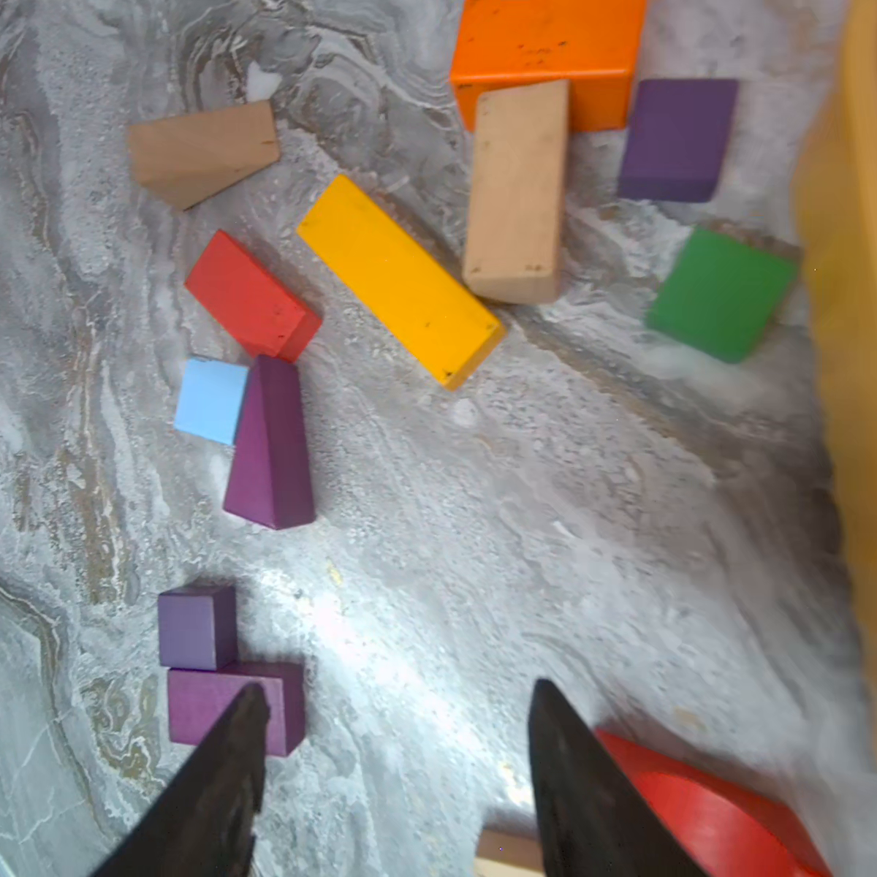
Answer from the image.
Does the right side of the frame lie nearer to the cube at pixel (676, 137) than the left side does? yes
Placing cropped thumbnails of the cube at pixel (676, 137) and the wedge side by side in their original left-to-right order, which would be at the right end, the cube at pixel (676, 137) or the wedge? the cube
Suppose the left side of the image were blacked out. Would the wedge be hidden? yes
